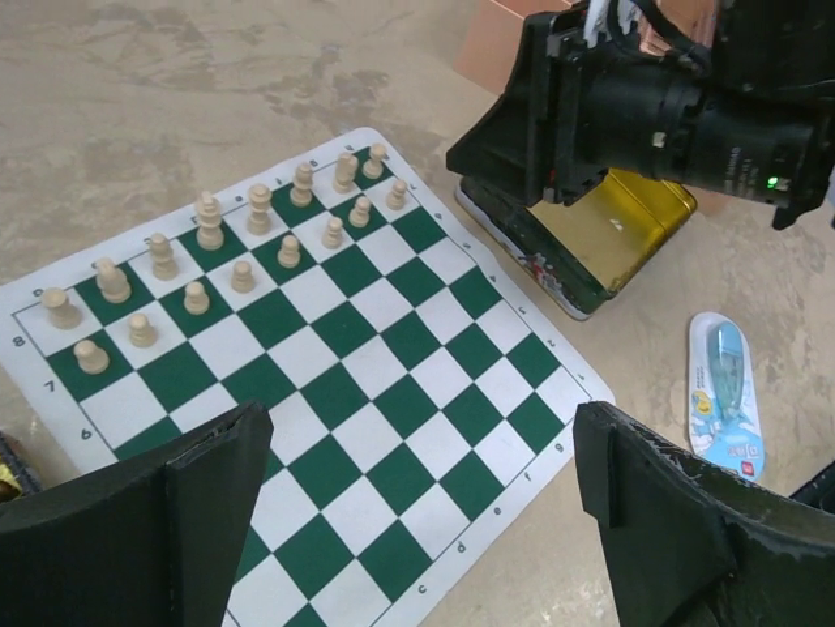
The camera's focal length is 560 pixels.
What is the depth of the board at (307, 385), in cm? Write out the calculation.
True size ≈ 33.4 cm
Edges: (154, 219), (472, 562)
Apparent size = √((472 − 154)² + (562 − 219)²) = 468 px
Distance from the camera = focal length × true size / apparent size = 560 × 33.4 / 468 = 40.0 cm
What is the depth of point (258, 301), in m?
0.409
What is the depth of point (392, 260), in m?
0.461
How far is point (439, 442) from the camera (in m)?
0.409
